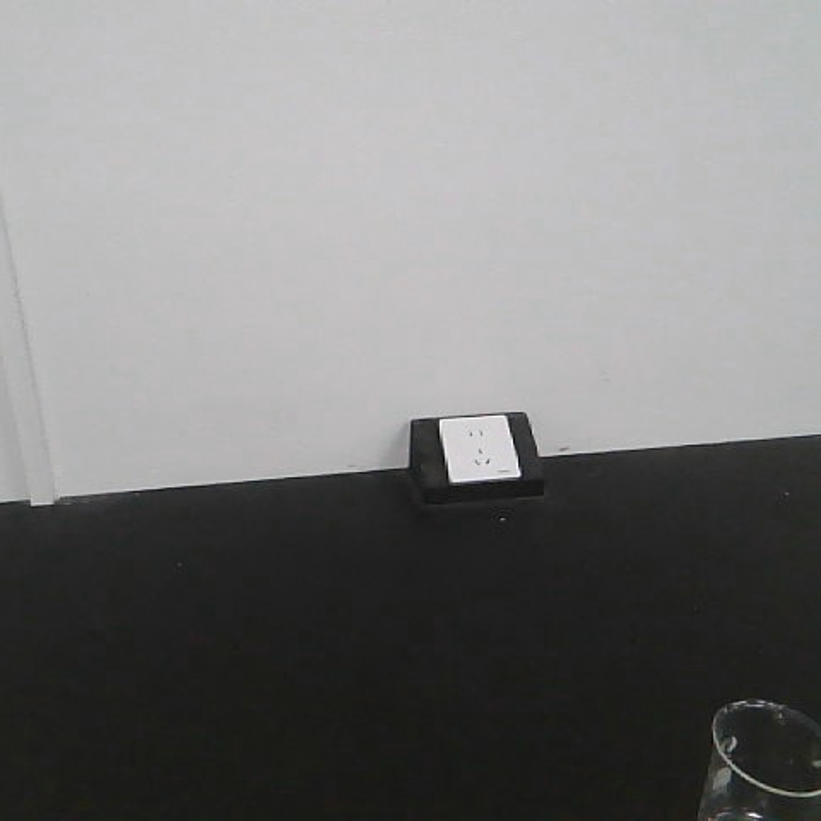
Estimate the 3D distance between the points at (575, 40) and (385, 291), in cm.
33.0
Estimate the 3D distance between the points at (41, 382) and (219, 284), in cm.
22.9
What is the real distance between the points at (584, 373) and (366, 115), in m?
0.41
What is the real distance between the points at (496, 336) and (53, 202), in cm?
50.8
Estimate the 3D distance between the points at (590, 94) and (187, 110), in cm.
42.6
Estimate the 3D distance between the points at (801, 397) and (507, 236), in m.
0.48
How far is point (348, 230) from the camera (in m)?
0.92
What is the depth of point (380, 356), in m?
0.99
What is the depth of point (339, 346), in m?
0.98
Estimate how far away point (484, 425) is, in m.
1.01
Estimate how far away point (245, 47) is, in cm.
83.1
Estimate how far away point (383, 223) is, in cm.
92.4
